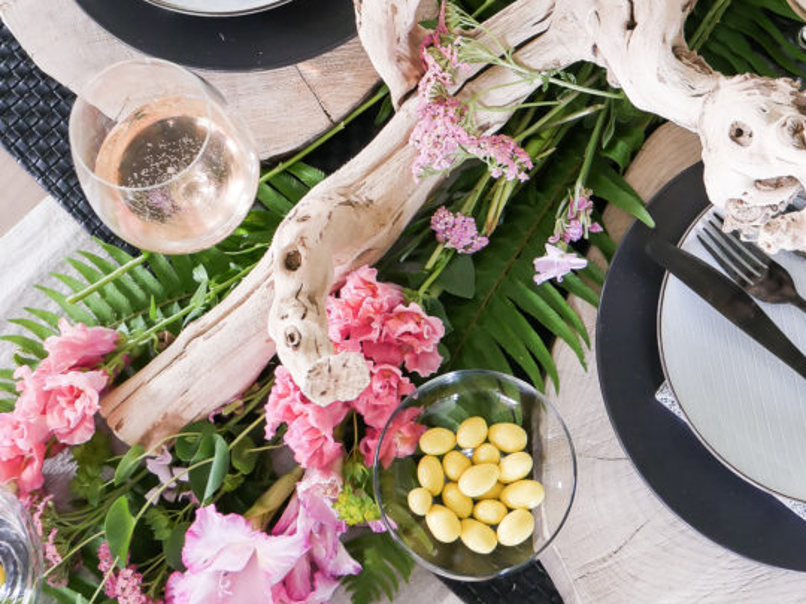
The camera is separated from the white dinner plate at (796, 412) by 107.9 centimetres.
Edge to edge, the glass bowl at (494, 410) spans 12.1 centimetres.
